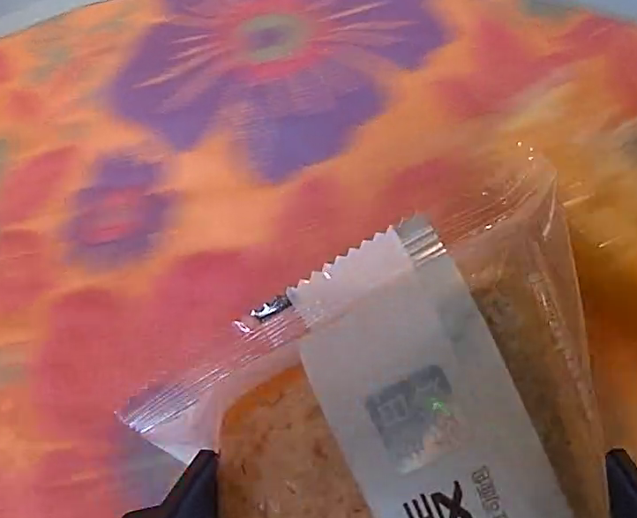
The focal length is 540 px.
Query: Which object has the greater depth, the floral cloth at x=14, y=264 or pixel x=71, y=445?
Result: floral cloth at x=14, y=264
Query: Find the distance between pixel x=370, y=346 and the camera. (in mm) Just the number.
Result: 101
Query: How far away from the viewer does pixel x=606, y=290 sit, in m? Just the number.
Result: 0.134
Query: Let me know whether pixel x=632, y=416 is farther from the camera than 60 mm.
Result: Yes
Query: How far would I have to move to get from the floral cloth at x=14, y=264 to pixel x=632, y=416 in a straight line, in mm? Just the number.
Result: 193
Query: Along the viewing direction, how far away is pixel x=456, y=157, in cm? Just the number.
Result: 16.3
